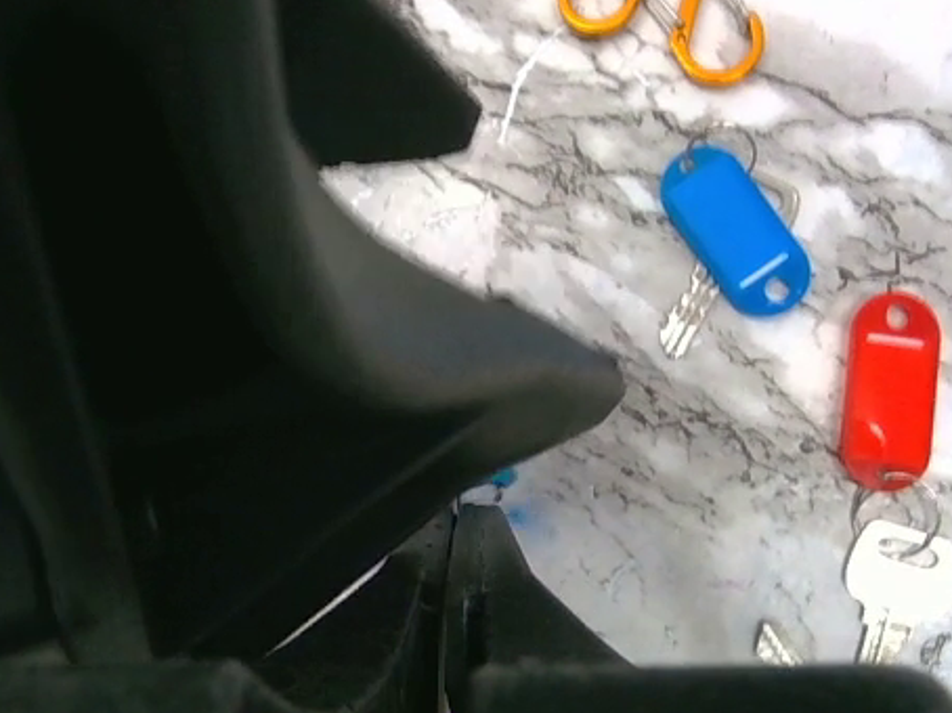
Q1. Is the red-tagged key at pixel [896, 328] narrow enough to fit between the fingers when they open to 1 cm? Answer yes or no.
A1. No.

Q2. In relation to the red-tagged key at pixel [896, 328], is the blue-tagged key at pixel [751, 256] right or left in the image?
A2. left

